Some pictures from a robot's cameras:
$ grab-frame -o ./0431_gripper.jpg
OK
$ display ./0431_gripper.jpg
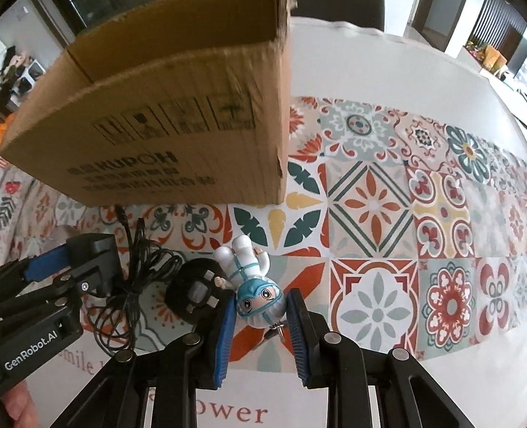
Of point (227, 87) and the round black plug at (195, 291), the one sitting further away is the round black plug at (195, 291).
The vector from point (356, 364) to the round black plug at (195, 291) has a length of 12.8 centimeters.
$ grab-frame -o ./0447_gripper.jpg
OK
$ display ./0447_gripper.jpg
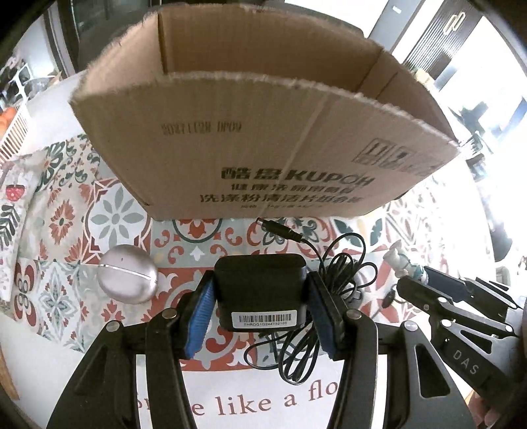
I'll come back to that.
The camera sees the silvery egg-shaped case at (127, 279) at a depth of 13.4 centimeters.
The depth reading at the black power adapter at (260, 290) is 10.5 centimeters.
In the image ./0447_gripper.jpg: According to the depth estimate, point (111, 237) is 16.6 centimeters from the camera.
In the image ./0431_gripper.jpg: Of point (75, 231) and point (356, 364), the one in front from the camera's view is point (356, 364).
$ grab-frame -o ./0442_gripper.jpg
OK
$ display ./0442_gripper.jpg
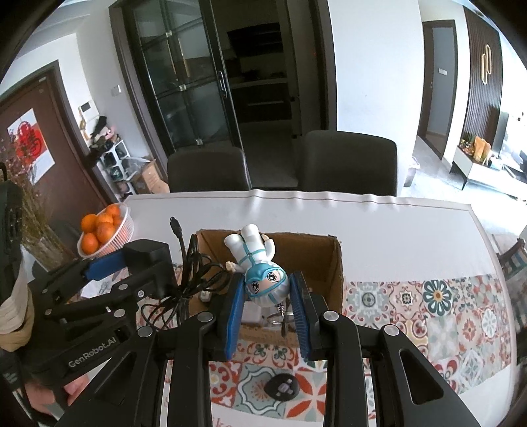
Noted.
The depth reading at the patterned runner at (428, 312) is 29.7 centimeters.
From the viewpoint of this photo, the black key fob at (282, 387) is 25.0 centimeters away.
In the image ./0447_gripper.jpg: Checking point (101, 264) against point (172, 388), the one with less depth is point (172, 388).
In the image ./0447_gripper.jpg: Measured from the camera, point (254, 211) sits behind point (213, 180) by 5.7 centimeters.
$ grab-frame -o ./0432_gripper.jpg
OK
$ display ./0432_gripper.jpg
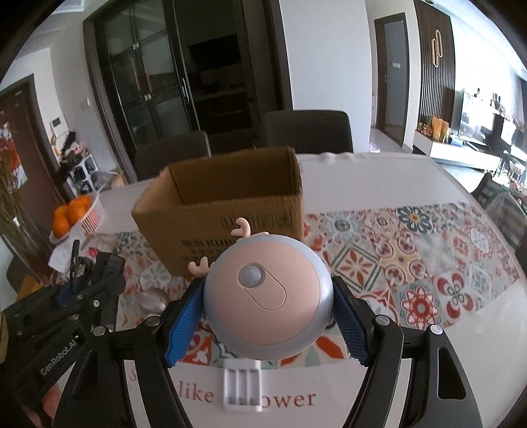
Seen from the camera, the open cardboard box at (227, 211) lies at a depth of 21.7 centimeters.
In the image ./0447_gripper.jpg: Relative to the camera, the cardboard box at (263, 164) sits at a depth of 10.6 centimeters.
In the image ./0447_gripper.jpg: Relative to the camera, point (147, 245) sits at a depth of 17.2 centimeters.
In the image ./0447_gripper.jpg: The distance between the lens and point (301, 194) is 14.8 centimeters.
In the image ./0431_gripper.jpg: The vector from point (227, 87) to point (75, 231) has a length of 24.7 centimeters.
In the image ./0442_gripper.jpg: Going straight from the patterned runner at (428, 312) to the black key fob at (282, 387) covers 33.1 centimeters.
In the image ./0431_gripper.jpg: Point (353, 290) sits 17.2 centimeters from the camera.
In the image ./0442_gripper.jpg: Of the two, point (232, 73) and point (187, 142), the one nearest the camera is point (187, 142).
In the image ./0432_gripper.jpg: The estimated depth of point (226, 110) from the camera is 285.3 centimeters.
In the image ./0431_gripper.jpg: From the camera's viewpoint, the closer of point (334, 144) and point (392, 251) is point (392, 251).
